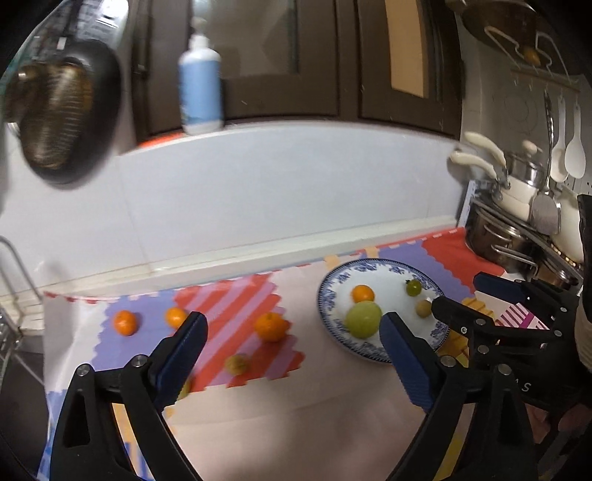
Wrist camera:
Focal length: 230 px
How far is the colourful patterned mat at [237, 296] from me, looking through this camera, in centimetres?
Approx. 35.3cm
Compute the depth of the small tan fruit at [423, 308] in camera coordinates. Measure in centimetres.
Approx. 29.4cm
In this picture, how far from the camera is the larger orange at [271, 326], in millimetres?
Approx. 269mm
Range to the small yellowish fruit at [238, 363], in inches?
Approx. 9.1in
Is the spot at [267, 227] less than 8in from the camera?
No
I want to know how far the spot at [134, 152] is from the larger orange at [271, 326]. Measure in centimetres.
Approx. 30.3cm
